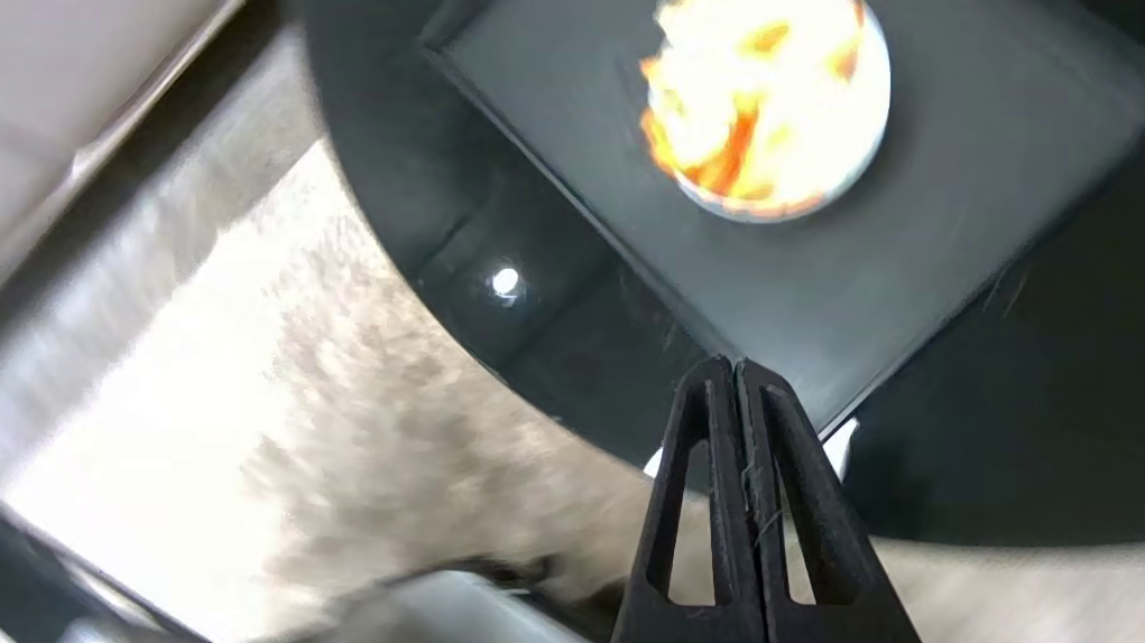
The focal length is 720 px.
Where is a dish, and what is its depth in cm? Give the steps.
Position in the image: (770, 106)
Opposite edges: (647, 109), (886, 109)
Apparent span = 886 - 647 = 239 px
Real span ≈ 12.1 cm
Distance = focal length × real span / apparent span = 720 × 12.1 / 239 = 36.5 cm
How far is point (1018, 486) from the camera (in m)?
0.365
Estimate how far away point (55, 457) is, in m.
1.118
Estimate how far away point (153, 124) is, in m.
1.101
